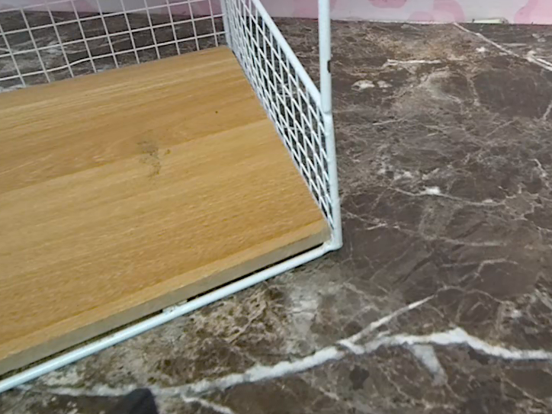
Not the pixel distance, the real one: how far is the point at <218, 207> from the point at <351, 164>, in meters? 0.081 meters
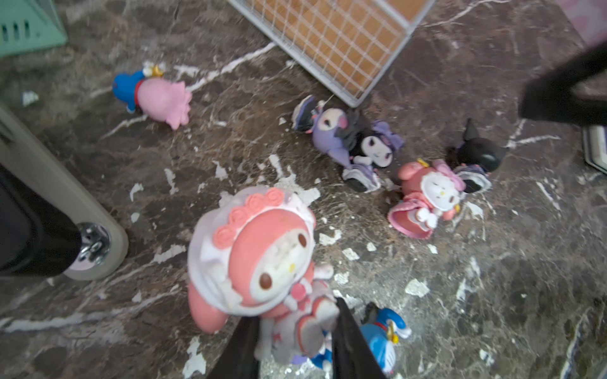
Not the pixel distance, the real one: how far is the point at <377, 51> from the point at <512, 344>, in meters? 0.274 meters
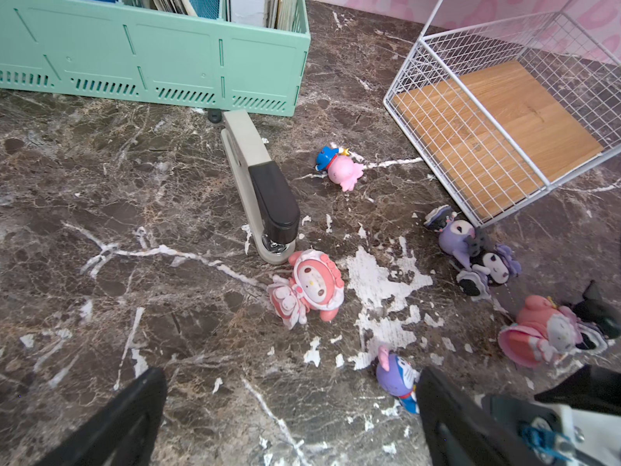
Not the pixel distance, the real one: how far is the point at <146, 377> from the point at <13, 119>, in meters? 0.320 meters
